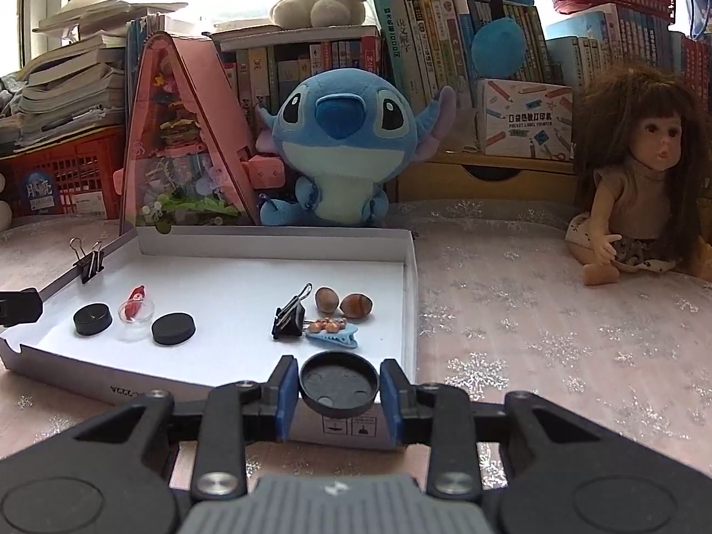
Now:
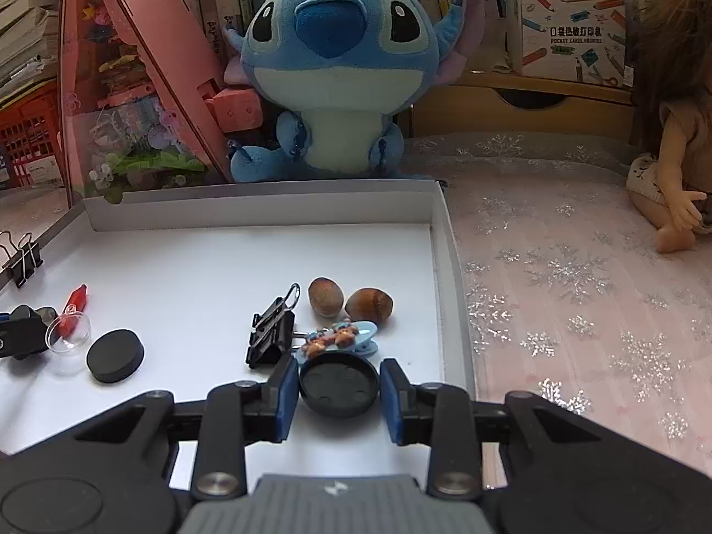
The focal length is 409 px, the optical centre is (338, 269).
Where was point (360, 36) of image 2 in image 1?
[360, 124]
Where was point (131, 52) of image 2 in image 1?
[189, 117]
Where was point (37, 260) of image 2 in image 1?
[99, 266]
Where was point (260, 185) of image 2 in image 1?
[281, 228]
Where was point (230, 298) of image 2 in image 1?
[258, 300]
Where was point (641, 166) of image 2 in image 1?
[578, 222]
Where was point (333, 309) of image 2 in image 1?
[331, 306]
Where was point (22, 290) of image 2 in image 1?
[85, 286]
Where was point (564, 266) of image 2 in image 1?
[501, 290]
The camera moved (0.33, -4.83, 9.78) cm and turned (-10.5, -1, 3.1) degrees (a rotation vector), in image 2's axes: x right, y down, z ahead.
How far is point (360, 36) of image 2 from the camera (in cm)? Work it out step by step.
In image 1: (360, 124)
Lens distortion: too large to triangulate
Depth ≈ 23.0 cm
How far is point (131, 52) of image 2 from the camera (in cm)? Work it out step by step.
In image 1: (189, 117)
Lens distortion: too large to triangulate
Depth ≈ 26.5 cm
